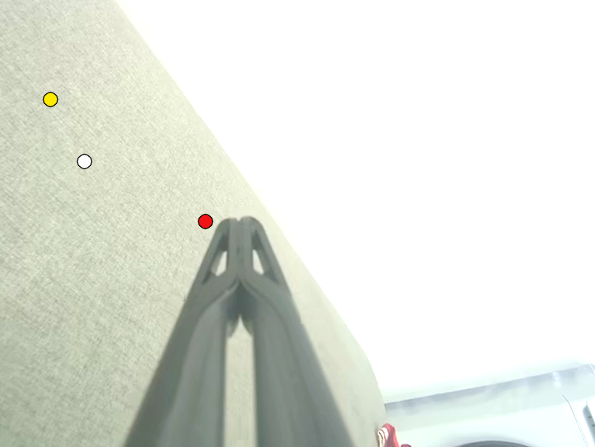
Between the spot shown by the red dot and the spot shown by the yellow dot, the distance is 14.7cm.
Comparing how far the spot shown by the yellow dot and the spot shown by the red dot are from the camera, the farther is the spot shown by the red dot.
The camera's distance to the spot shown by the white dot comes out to 20.1cm.
